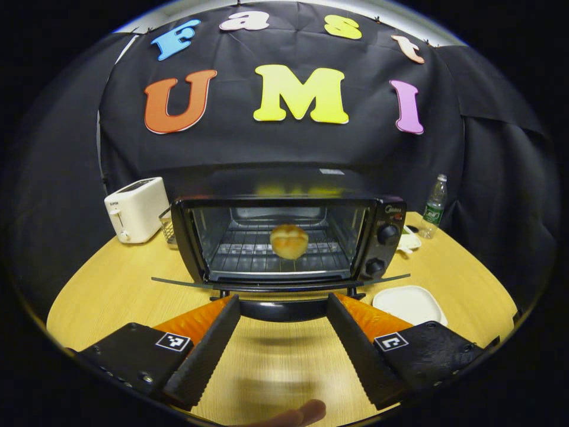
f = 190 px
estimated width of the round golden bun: 2.5 in
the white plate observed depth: 9.8 in
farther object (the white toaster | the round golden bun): the white toaster
